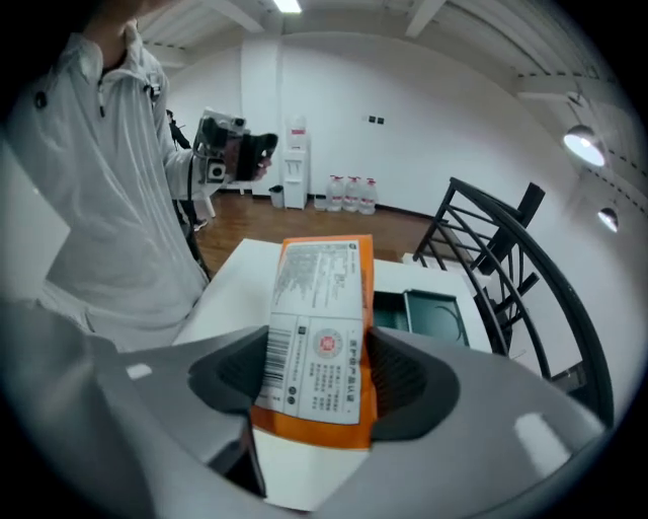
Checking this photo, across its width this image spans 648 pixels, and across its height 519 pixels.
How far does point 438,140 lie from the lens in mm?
1665

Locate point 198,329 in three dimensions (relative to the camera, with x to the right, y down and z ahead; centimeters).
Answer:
(-30.7, 18.1, 29.1)

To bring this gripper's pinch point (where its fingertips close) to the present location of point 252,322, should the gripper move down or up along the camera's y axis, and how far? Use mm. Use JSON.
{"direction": "down", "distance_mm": 104}

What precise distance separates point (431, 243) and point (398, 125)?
1.844 meters

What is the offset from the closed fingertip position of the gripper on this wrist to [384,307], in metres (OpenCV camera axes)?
(0.150, 0.071, 0.236)

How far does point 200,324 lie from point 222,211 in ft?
9.238

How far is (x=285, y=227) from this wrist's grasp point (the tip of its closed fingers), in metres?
2.182

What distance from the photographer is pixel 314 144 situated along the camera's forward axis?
2.118 meters

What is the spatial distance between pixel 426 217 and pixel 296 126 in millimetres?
2774

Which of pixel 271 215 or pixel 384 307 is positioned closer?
pixel 384 307

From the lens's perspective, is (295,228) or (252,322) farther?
(295,228)

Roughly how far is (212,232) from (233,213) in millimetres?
578

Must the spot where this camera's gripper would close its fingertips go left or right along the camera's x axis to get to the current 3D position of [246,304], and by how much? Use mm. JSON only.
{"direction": "left", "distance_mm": 190}

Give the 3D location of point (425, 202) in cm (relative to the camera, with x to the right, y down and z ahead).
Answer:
(187.6, -99.6, 244.5)

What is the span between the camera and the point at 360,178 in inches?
94.34

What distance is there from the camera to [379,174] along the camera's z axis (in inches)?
90.59

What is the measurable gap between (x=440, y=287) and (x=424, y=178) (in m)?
2.609

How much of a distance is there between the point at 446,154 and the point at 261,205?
128.43 inches

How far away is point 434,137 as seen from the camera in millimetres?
1654

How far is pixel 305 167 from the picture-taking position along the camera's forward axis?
2121mm

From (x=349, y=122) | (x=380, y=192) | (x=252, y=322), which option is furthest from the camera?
(x=380, y=192)

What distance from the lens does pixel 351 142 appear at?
2021 mm

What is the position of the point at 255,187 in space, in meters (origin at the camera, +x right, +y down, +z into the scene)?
(-1.346, -1.351, 2.701)

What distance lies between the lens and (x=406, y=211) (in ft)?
8.717

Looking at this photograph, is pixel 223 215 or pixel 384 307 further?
pixel 223 215

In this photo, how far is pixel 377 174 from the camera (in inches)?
90.78

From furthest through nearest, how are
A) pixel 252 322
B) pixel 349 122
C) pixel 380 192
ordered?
pixel 380 192
pixel 349 122
pixel 252 322
